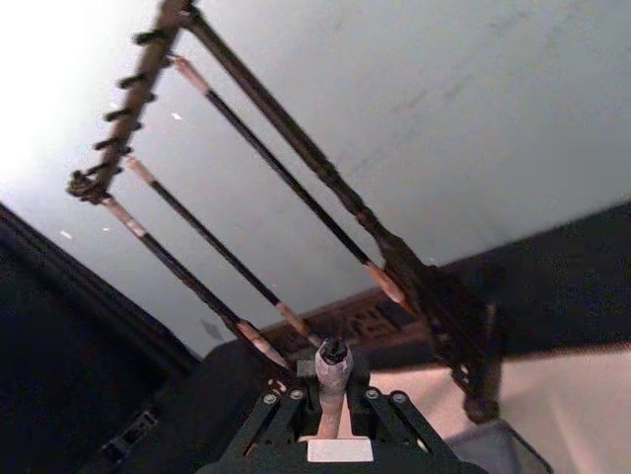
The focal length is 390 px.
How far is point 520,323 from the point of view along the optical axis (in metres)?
0.318

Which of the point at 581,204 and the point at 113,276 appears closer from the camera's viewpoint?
the point at 581,204

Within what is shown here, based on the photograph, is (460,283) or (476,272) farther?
(476,272)

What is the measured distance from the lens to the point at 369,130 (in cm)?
40.4

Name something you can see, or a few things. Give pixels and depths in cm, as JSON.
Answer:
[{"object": "handle", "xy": [331, 367], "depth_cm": 14.5}]

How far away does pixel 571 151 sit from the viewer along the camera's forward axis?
13.03 inches

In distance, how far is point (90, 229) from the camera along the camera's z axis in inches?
34.02

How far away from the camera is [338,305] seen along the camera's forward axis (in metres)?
0.340

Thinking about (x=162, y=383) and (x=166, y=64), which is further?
(x=162, y=383)

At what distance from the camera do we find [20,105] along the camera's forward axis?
0.665 m

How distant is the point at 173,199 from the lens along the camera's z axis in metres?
0.334

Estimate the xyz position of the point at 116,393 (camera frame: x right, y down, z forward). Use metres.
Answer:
(-0.492, 0.392, 0.966)

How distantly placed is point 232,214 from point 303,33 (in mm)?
304

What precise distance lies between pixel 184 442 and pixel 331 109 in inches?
23.24

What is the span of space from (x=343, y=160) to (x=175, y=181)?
300 millimetres

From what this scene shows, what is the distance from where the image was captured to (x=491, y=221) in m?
0.408

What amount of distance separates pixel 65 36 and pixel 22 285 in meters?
0.691

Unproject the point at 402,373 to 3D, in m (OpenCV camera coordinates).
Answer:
(0.087, 0.133, 0.377)
